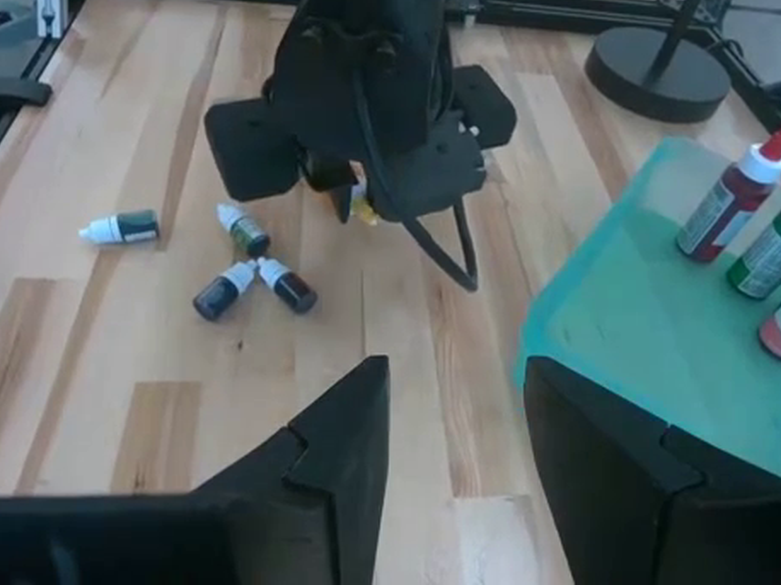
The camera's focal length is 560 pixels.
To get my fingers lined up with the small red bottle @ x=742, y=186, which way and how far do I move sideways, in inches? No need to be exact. 9 inches right
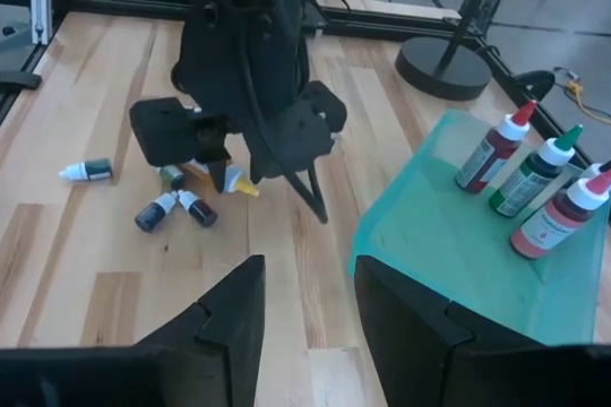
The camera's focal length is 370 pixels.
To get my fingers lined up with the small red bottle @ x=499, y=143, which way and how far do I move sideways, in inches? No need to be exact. 9 inches right
